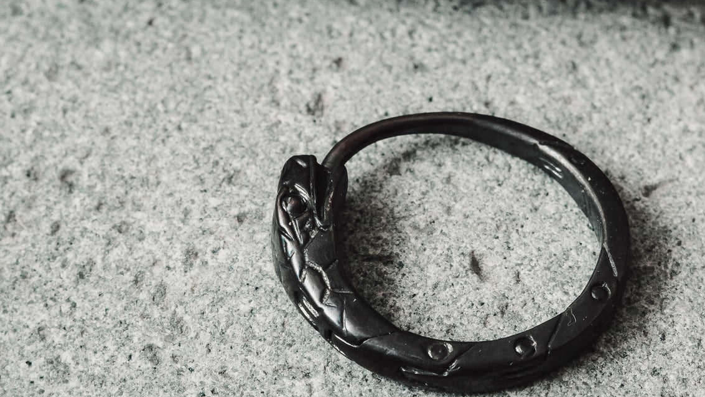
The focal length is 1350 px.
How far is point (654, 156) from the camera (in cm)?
5.4
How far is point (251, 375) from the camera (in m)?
0.048
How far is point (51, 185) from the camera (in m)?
0.052
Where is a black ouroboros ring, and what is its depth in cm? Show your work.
Location: (412, 349)
Edges: (272, 249), (625, 273)
Apparent size = sqrt((625 - 272)**2 + (273 - 249)**2) = 354 px
Physical size ~ 1.2 cm
Depth = focal length * physical size / apparent size = 1350 * 1.2 / 354 = 4.6 cm
